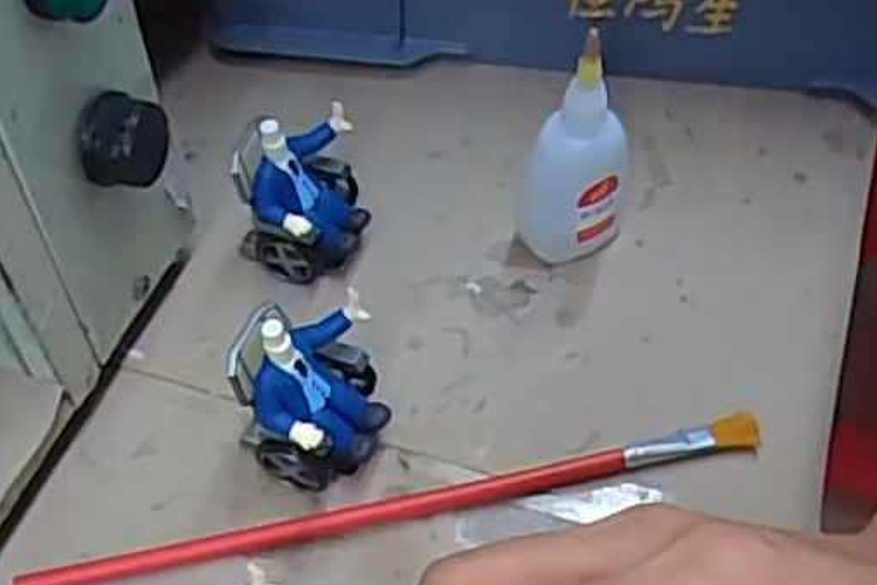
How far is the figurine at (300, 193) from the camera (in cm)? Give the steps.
Edges: (332, 102), (332, 270)
Real size ≈ 6.6 cm
Size in the image = 270 - 102 = 168 px
Focal length ≈ 1090 px
Depth = focal length * real size / size in the image = 1090 * 6.6 / 168 = 42.8 cm
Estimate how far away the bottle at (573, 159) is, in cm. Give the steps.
Edges: (595, 26), (555, 264)
Real size ≈ 9.1 cm
Size in the image = sqrt((595 - 555)^2 + (264 - 26)^2) = 241 px
Depth = focal length * real size / size in the image = 1090 * 9.1 / 241 = 41.2 cm
